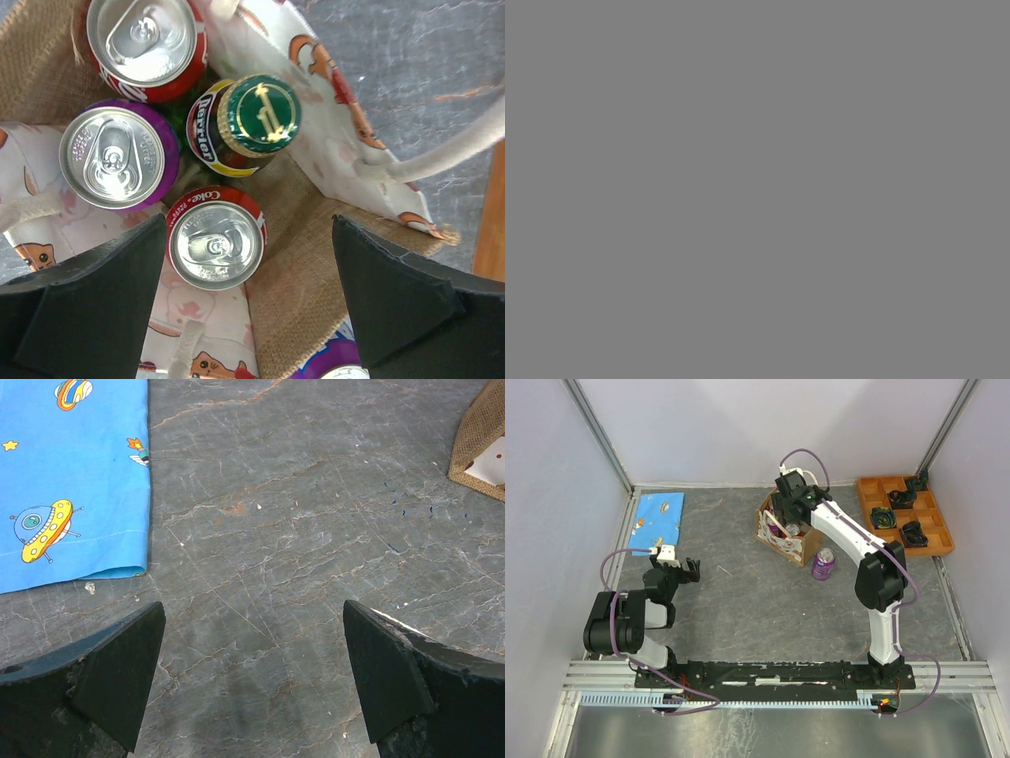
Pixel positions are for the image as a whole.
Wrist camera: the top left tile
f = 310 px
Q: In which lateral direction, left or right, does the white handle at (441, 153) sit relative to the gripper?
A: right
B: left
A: A
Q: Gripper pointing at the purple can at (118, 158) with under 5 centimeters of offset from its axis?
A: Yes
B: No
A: B
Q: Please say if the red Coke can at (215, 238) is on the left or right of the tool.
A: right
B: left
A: B
